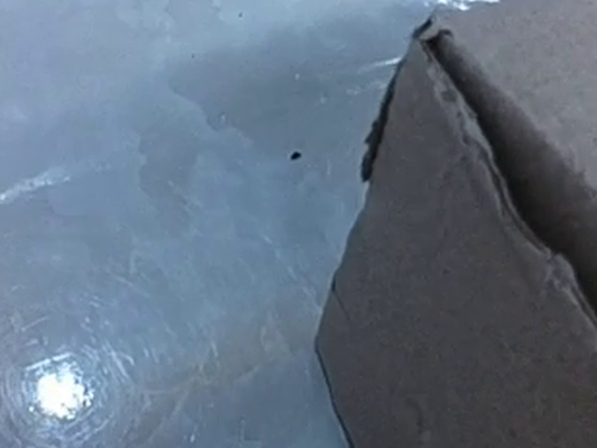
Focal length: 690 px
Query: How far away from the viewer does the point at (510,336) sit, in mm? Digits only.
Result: 79
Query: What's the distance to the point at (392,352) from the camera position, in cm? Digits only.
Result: 11.3
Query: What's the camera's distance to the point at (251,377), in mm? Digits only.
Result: 149
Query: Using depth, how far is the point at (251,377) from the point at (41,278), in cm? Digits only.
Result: 5.2
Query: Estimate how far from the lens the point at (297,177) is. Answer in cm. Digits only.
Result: 16.9
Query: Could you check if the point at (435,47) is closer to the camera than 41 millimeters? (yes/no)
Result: no
